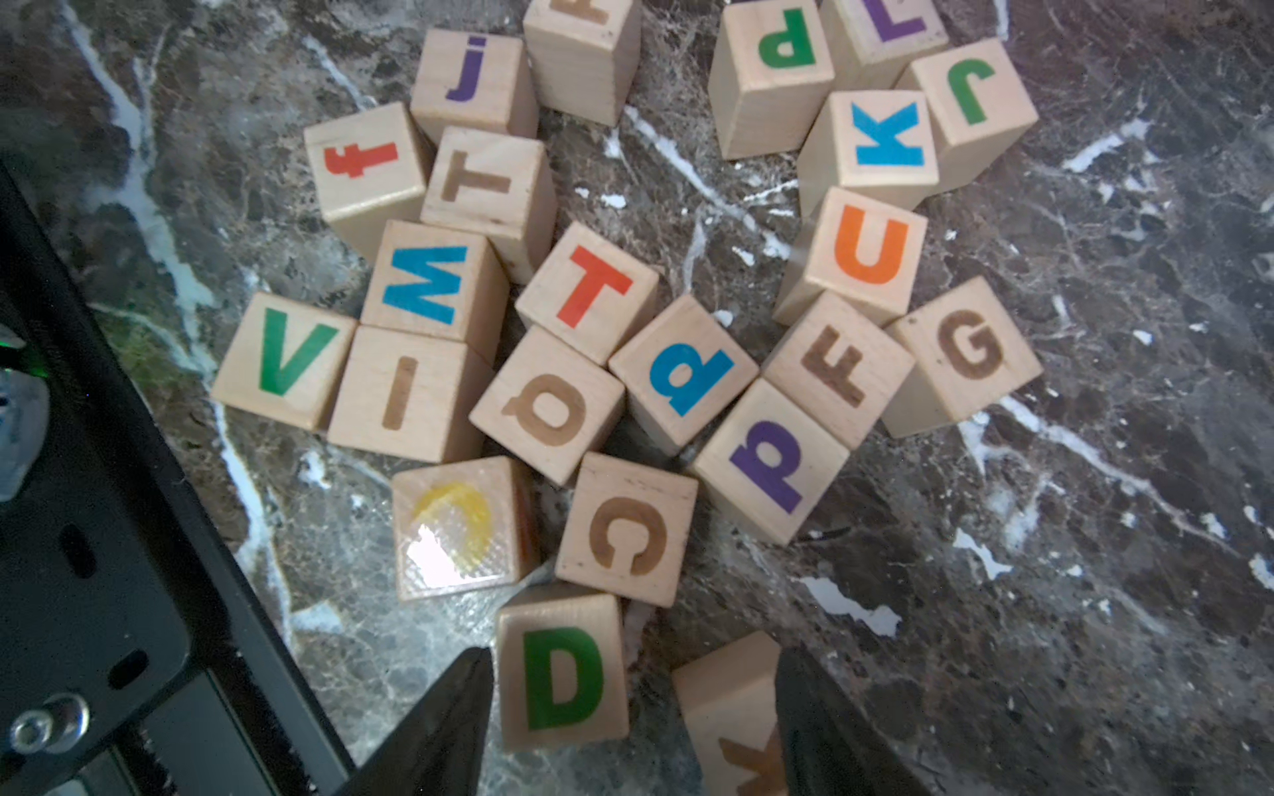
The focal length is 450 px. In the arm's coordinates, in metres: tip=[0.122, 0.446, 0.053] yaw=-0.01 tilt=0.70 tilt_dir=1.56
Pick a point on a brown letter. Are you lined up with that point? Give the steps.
Brown letter: at (734, 716)
Spot straight below the gripper: (633, 648)
Error right in the image ≈ 0.024 m
Error up in the image ≈ -0.013 m
Image right, in the arm's axes = (cos(yaw), sin(yaw)) = (cos(-0.01), sin(-0.01)) = (1.000, -0.010)
Image up, in the arm's axes = (-sin(yaw), cos(yaw)) = (0.010, 1.000)
Move = error right × image right + error up × image up = 0.024 × (1.000, -0.010) + (-0.013) × (0.010, 1.000) = (0.024, -0.013) m
Target = tip + move = (0.122, 0.446) + (0.024, -0.013) = (0.146, 0.433) m
Distance to move = √(0.024² + (-0.013)²) = 0.027 m
Lined up (within 0.02 m)? 0.027 ≥ 0.02, so no
